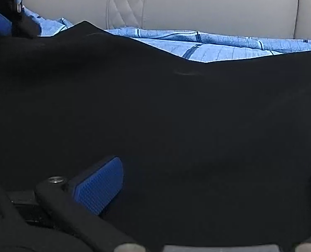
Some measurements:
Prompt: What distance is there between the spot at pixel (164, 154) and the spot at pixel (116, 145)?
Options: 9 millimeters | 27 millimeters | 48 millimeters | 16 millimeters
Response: 27 millimeters

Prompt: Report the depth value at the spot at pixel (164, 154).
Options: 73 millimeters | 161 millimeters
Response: 161 millimeters

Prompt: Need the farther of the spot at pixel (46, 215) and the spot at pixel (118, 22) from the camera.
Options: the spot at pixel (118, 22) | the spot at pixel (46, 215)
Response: the spot at pixel (118, 22)

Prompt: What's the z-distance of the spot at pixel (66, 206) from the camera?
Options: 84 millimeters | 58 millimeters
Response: 84 millimeters

